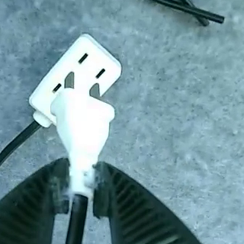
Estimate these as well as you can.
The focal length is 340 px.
**How far is the white outlet socket at x=84, y=72 away from pixel x=209, y=231?**
146 mm

**What is the direct line distance between pixel x=177, y=74 and pixel x=2, y=195?**
137 mm

**Depth ordering question: the white outlet socket at x=84, y=72 in front of the white two-prong plug at x=82, y=125 relative to the camera?**
no

**Find the depth of pixel x=143, y=37.**
188 mm

